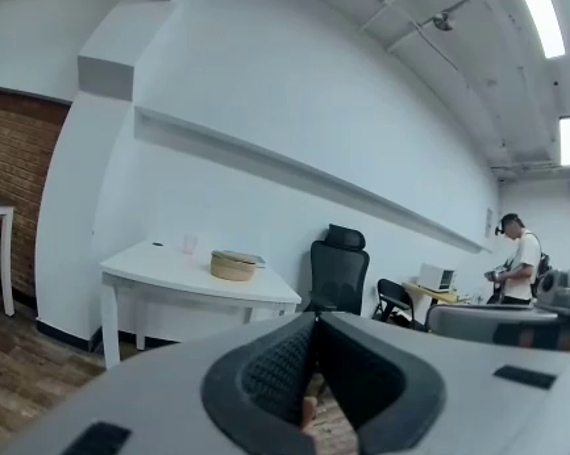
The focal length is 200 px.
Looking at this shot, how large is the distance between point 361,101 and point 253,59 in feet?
3.12

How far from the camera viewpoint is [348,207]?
165.0 cm

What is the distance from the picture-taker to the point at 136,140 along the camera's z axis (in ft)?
3.48

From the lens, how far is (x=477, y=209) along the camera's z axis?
2.47 meters

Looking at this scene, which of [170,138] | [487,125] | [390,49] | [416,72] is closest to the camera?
[170,138]

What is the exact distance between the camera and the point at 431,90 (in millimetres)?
1814

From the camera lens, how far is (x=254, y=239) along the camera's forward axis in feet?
4.57

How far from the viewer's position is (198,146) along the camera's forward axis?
1.20m

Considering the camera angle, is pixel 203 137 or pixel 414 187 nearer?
pixel 203 137

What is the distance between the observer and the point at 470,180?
2303mm

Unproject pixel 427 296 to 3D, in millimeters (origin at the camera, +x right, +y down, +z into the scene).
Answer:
(1881, 982, 2219)

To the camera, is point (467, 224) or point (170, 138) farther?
point (467, 224)

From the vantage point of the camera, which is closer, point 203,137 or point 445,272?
point 203,137

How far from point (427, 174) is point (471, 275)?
2711 millimetres

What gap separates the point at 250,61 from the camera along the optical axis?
1091 millimetres

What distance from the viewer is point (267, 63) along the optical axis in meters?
1.13

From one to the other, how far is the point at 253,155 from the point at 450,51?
2.33 m

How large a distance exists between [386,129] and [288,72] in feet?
3.33

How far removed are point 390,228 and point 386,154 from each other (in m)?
0.76

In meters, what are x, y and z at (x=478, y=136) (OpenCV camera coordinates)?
(3.240, -1.522, 2.203)

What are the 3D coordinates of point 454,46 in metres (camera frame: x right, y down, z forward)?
(1.659, -1.833, 1.077)

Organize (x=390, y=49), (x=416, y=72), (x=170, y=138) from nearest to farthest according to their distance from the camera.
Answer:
1. (x=170, y=138)
2. (x=390, y=49)
3. (x=416, y=72)

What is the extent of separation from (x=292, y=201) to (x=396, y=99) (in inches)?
61.25
